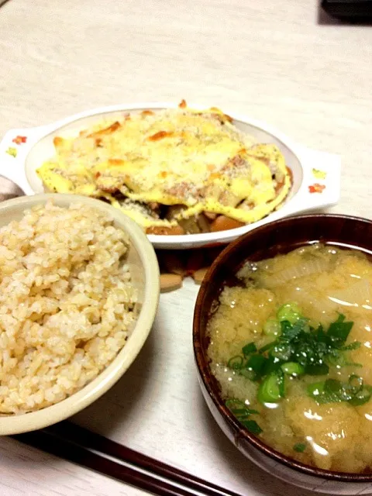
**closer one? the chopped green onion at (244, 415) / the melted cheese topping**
The chopped green onion

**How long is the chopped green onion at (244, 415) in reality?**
~2.2 cm

